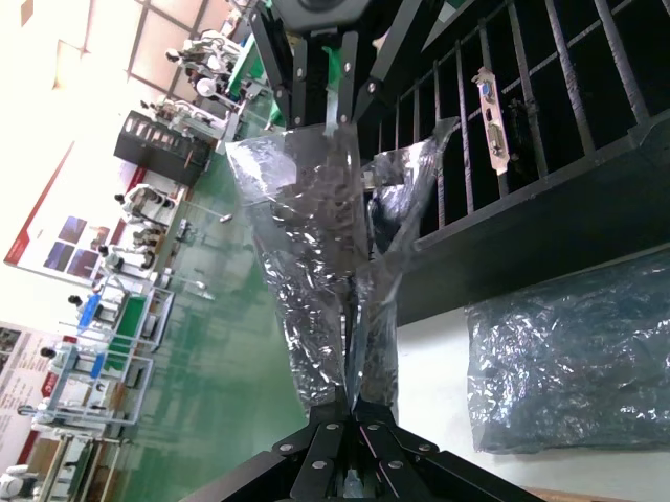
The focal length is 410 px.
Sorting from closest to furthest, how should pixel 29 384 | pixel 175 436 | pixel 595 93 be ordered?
pixel 595 93
pixel 175 436
pixel 29 384

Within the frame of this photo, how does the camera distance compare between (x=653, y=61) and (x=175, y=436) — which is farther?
(x=175, y=436)

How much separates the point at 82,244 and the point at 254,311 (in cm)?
519.5

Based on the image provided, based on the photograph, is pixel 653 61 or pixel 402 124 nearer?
pixel 653 61

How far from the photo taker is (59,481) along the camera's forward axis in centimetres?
515.9

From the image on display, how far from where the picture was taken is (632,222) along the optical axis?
1.082 feet

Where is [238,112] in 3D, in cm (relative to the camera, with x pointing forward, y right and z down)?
(668.0, -153.4, -222.9)

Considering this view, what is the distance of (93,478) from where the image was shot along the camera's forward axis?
5.261 meters

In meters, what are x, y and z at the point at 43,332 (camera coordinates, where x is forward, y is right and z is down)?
(6.451, -4.585, 1.318)

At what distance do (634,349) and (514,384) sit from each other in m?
0.113

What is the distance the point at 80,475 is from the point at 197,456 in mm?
2995

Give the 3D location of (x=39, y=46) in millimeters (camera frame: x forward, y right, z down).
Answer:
(6792, -4897, -3389)

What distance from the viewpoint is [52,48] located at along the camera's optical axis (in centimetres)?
704.7

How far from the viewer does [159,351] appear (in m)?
6.123

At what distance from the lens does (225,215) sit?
5482 mm

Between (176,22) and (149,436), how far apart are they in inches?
255.84

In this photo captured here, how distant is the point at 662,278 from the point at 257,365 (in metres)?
2.958

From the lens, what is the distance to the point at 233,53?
5.714m

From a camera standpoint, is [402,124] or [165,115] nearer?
[402,124]

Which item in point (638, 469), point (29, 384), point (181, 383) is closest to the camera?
point (638, 469)

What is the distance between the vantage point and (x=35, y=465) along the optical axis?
5359 mm

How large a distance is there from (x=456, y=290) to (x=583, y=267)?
0.445ft

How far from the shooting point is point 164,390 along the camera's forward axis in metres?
5.110
